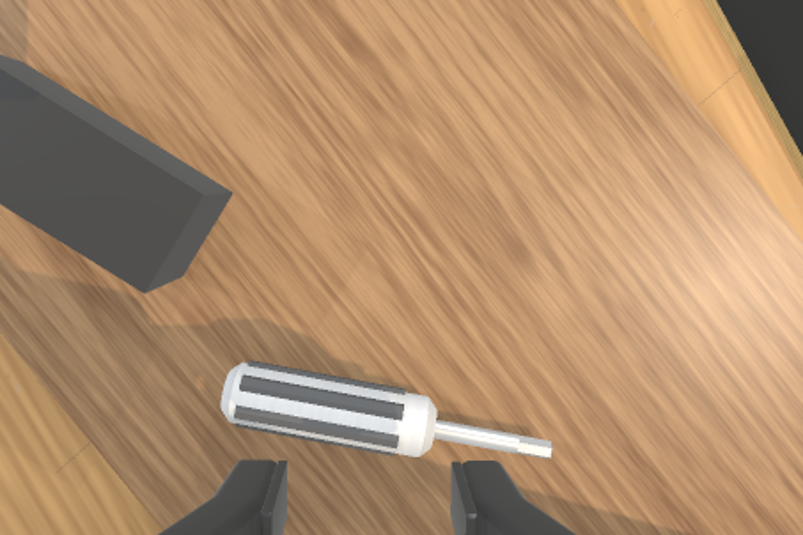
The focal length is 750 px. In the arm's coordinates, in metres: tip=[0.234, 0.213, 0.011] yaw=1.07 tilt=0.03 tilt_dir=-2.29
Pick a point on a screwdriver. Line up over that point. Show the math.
Screwdriver: at (351, 413)
Going straight down, the gripper lands at: (374, 425)
Error right in the image ≈ -0.006 m
Error up in the image ≈ 0.003 m
Image right, in the arm's axes = (cos(yaw), sin(yaw)) = (cos(1.07), sin(1.07)) = (0.480, 0.877)
Image up, in the arm's axes = (-sin(yaw), cos(yaw)) = (-0.877, 0.480)
Move = error right * image right + error up * image up = -0.006 * (0.480, 0.877) + 0.003 * (-0.877, 0.480) = (-0.006, -0.004) m
Goal = tip + move = (0.234, 0.213) + (-0.006, -0.004) = (0.228, 0.209) m
Length of the move = sqrt((-0.006)^2 + (-0.004)^2) = 0.007 m
Already lined up (within 0.02 m)? 0.007 < 0.02, so yes
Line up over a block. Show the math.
Block: at (64, 167)
Going straight down, the gripper lands at: (374, 425)
Error right in the image ≈ -0.080 m
Error up in the image ≈ 0.074 m
Image right, in the arm's axes = (cos(yaw), sin(yaw)) = (cos(1.07), sin(1.07)) = (0.480, 0.877)
Image up, in the arm's axes = (-sin(yaw), cos(yaw)) = (-0.877, 0.480)
Move = error right * image right + error up * image up = -0.080 * (0.480, 0.877) + 0.074 * (-0.877, 0.480) = (-0.103, -0.035) m
Goal = tip + move = (0.234, 0.213) + (-0.103, -0.035) = (0.131, 0.178) m
Length of the move = sqrt((-0.103)^2 + (-0.035)^2) = 0.109 m
Already lined up (within 0.02 m)? 0.109 >= 0.02, so no
